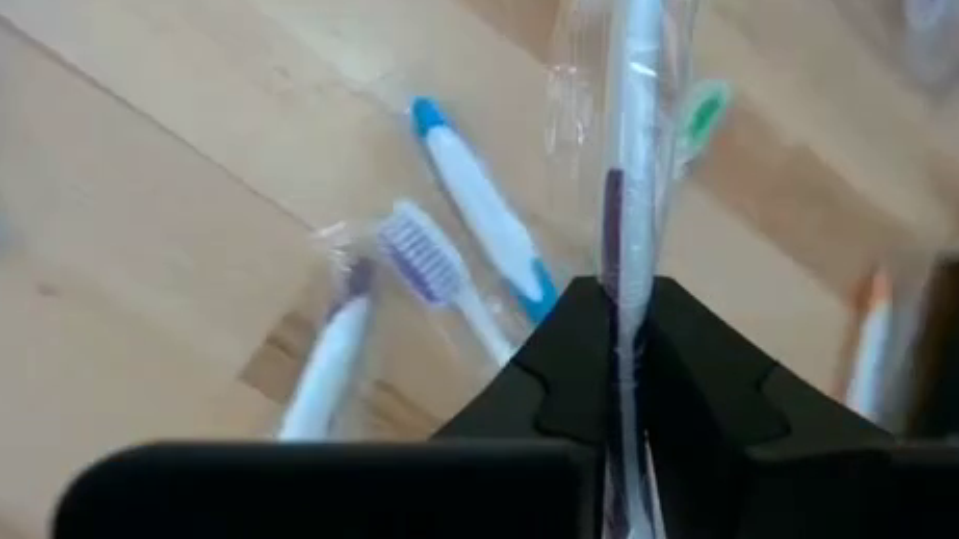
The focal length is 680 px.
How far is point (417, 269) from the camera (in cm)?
20.0
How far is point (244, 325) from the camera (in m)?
0.183
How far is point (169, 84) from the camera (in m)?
0.189
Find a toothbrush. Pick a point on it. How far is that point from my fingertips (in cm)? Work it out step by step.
Where the fingertips would meet: at (625, 305), depth ≈ 10.9 cm
Toothbrush: at (419, 248), depth ≈ 20.1 cm
Ahead = object depth - fingertip depth = 20.1 - 10.9 = 9.2 cm
Right of the fingertips ≈ -5.2 cm
Down from the fingertips ≈ -0.1 cm
Distance = sqrt(ahead^2 + right^2 + down^2) = sqrt(9.2^2 + (-5.2)^2 + (-0.1)^2) = 10.6 cm
